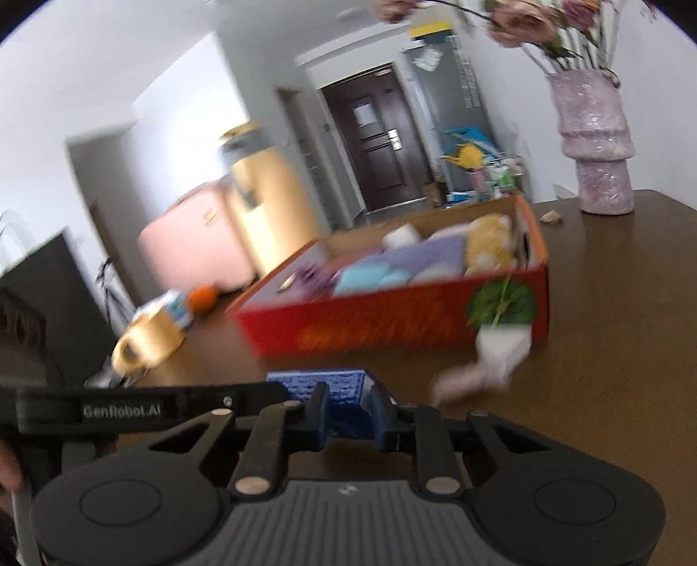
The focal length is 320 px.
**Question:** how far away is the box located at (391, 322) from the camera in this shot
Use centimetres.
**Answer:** 27.3 cm

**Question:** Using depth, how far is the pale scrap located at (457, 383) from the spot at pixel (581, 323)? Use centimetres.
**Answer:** 13.2 cm

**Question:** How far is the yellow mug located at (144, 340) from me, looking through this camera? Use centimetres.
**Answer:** 47.8 cm

